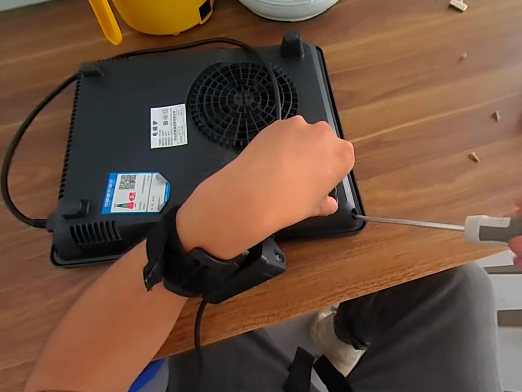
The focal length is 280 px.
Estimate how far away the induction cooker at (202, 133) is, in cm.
33.7
